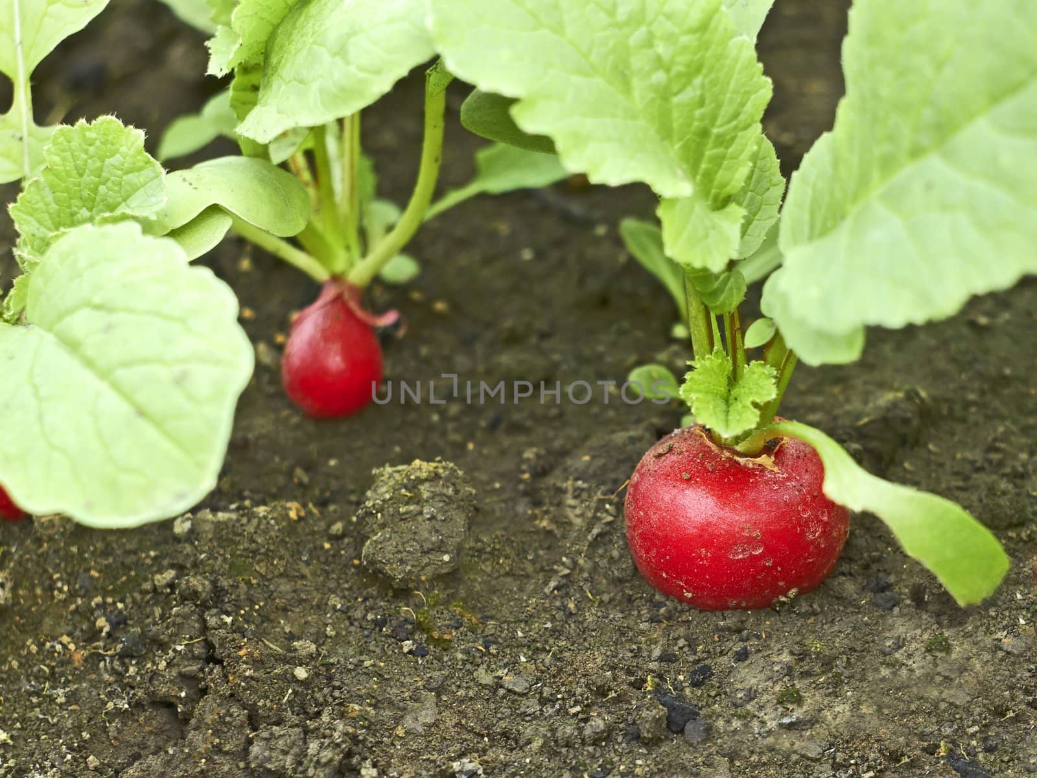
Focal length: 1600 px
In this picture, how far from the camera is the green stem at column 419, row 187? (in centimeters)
26.4 cm.
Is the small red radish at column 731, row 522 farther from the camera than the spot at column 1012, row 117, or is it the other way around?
The small red radish at column 731, row 522.
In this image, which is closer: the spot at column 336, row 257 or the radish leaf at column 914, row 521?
The radish leaf at column 914, row 521.
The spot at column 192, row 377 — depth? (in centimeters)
18.9 cm.
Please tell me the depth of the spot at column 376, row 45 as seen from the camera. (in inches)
8.3 in.
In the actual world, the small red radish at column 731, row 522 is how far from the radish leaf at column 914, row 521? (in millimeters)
30 mm.
